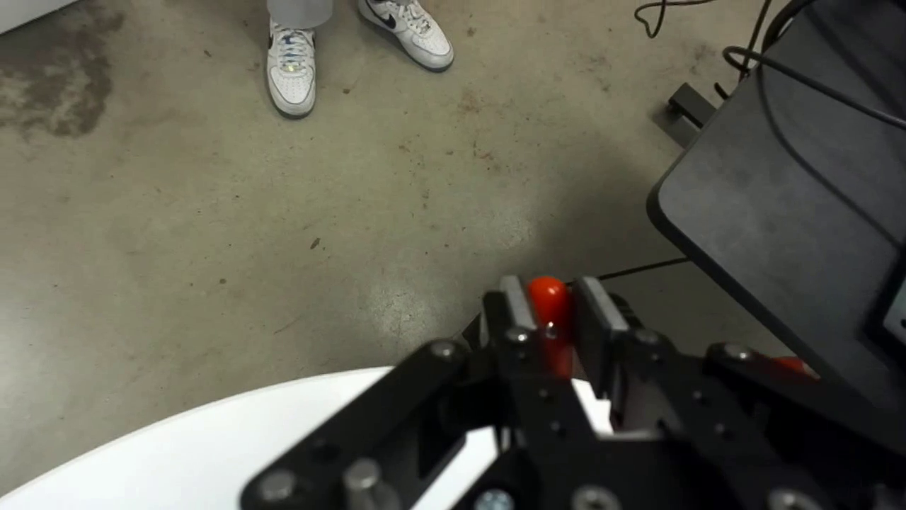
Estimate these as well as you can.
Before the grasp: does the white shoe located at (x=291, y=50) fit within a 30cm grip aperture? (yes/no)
Yes.
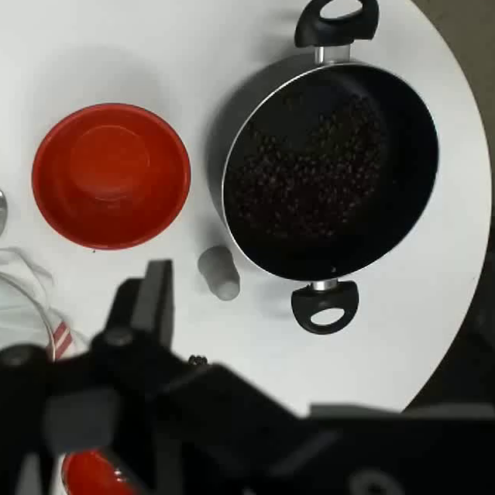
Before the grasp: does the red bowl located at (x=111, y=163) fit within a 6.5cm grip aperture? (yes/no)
No.
